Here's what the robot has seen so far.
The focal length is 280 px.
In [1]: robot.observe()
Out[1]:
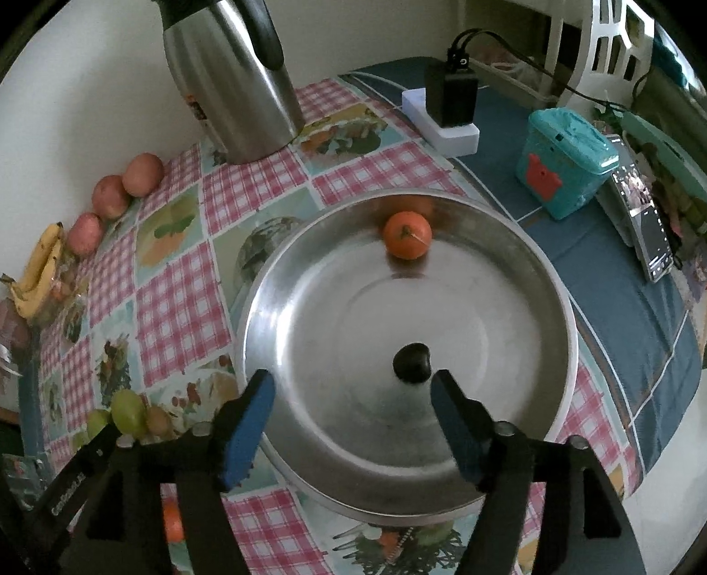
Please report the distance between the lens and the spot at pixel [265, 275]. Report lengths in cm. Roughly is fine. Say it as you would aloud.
Twenty centimetres
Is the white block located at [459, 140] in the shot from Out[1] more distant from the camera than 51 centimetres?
Nope
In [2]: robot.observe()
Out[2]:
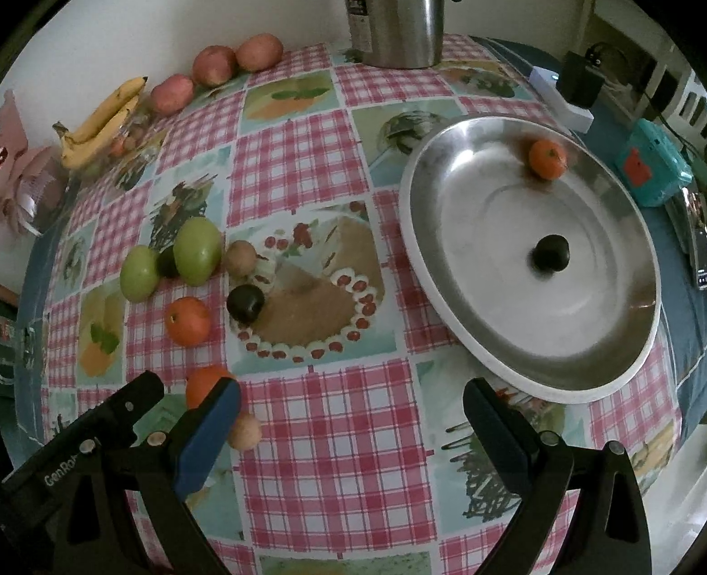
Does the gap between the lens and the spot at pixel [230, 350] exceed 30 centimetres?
Nope
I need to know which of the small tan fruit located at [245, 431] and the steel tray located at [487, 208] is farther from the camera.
The steel tray
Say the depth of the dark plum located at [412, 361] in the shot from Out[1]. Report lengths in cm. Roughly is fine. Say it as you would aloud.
Seventeen centimetres
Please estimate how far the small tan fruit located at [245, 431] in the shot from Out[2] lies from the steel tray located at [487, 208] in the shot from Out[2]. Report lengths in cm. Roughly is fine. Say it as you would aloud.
Twenty-three centimetres
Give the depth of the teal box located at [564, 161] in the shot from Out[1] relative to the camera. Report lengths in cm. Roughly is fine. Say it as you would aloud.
Sixteen centimetres
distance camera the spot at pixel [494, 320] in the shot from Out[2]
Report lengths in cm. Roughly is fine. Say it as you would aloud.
Seventeen centimetres
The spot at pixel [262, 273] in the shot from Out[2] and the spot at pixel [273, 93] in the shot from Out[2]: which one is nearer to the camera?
The spot at pixel [262, 273] in the shot from Out[2]
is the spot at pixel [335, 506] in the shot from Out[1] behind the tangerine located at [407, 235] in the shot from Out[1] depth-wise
Nope
